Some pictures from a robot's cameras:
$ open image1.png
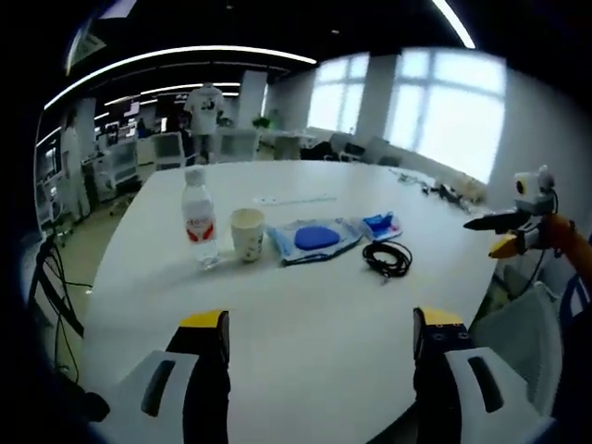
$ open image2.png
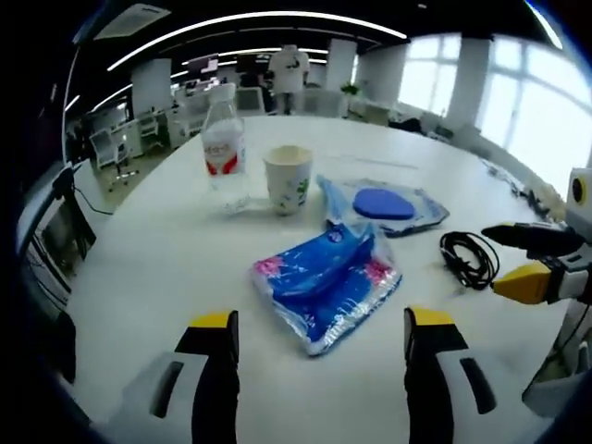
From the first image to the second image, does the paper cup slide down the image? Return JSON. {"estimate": "no"}
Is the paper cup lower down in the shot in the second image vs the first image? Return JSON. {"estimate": "no"}
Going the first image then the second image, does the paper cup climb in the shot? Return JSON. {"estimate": "yes"}
